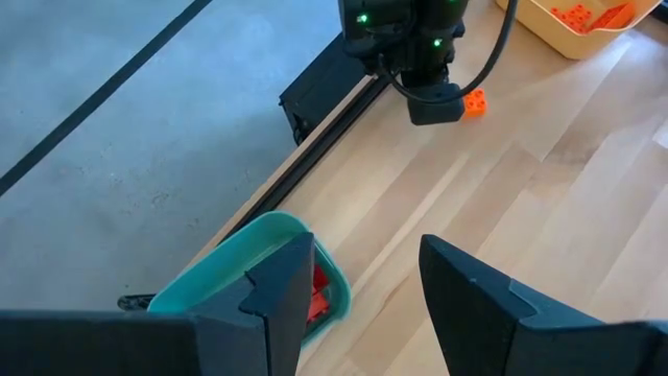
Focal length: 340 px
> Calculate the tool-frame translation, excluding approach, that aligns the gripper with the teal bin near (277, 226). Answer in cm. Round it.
left 8 and down 12
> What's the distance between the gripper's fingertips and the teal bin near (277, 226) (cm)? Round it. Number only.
31
